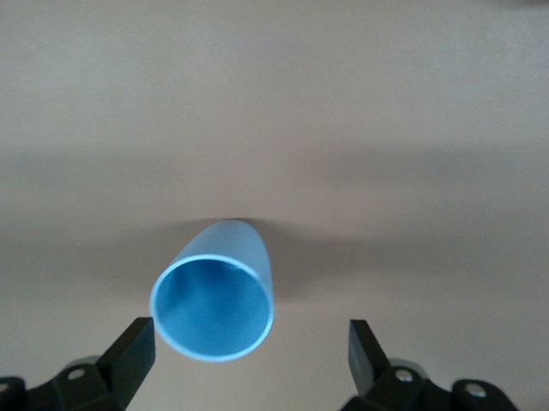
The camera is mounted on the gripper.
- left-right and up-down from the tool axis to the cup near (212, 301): left by 0.042m; down by 0.033m
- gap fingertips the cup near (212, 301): 0.122m
